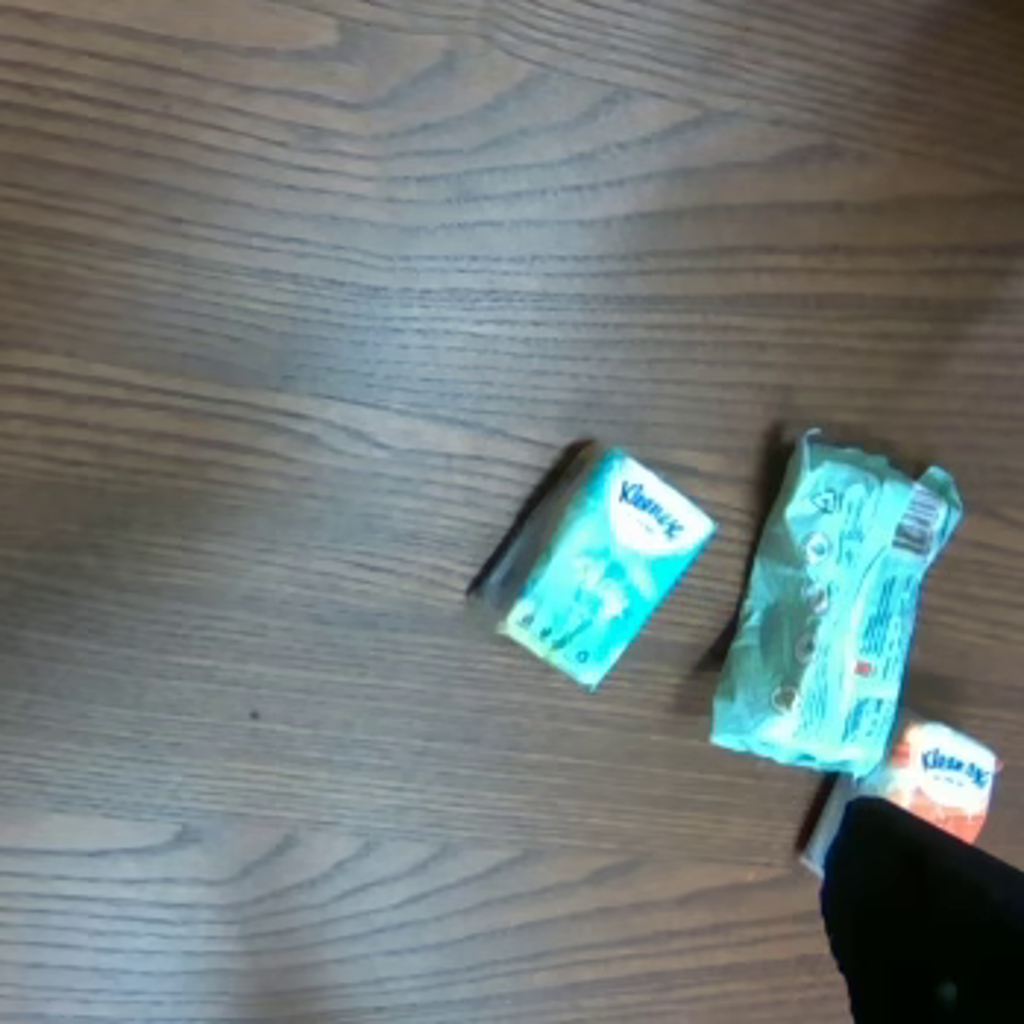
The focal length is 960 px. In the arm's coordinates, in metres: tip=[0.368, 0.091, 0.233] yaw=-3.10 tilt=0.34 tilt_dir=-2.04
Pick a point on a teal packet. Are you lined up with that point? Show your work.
Teal packet: at (861, 523)
Going straight down, the gripper lands at: (253, 481)
Gap right in the picture ≈ 0.217 m
Gap up in the picture ≈ -0.014 m
Picture right, in the arm's axes = (cos(yaw), sin(yaw)) = (cos(-3.10), sin(-3.10)) = (-0.999, -0.042)
Picture up, in the arm's axes = (-sin(yaw), cos(yaw)) = (0.042, -0.999)
Move = gap right × picture right + gap up × picture up = 0.217 × (-0.999, -0.042) + (-0.014) × (0.042, -0.999) = (-0.217, 0.005) m
Goal = tip + move = (0.368, 0.091) + (-0.217, 0.005) = (0.151, 0.096) m
Length of the move = √((-0.217)² + 0.005²) = 0.217 m
Lined up (within 0.02 m)? 0.217 ≥ 0.02, so no
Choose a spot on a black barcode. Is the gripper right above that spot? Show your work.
Black barcode: at (919, 520)
Going straight down, the gripper lands at: (253, 481)
Gap right in the picture ≈ 0.243 m
Gap up in the picture ≈ -0.013 m
Picture right, in the arm's axes = (cos(yaw), sin(yaw)) = (cos(-3.10), sin(-3.10)) = (-0.999, -0.042)
Picture up, in the arm's axes = (-sin(yaw), cos(yaw)) = (0.042, -0.999)
Move = gap right × picture right + gap up × picture up = 0.243 × (-0.999, -0.042) + (-0.013) × (0.042, -0.999) = (-0.243, 0.003) m
Goal = tip + move = (0.368, 0.091) + (-0.243, 0.003) = (0.125, 0.094) m
Length of the move = √((-0.243)² + 0.003²) = 0.243 m
Lined up (within 0.02 m)? 0.243 ≥ 0.02, so no
